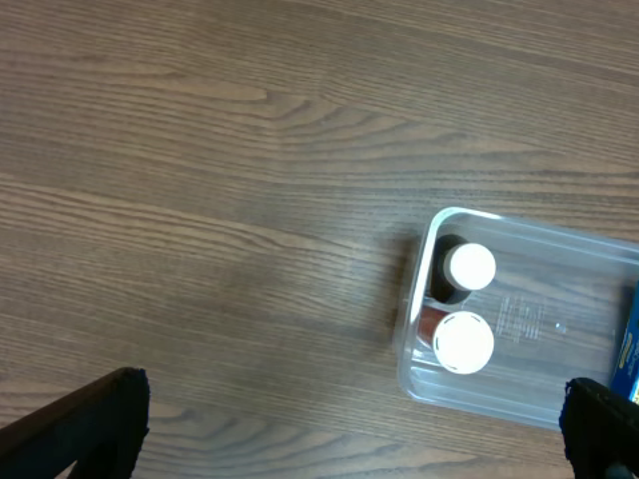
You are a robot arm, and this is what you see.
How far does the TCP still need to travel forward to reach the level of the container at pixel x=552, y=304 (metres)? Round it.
0.26 m ahead.

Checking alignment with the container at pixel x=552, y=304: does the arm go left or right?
Right.

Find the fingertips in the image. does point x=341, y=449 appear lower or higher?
In the image, point x=341, y=449 appears lower than the fingertips.

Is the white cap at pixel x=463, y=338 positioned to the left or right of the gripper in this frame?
Pretty sure it's right.

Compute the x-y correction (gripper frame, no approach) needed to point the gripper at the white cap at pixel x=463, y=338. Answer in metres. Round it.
It's 0.06 m right and 0.08 m down in the gripper's frame.

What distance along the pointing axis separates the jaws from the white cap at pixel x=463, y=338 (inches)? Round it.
Looks like 5 in.

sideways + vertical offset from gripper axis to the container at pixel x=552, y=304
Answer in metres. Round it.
The sideways and vertical offset from the gripper's axis to the container at pixel x=552, y=304 is 0.18 m right and 0.15 m down.

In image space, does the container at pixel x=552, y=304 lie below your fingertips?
No.

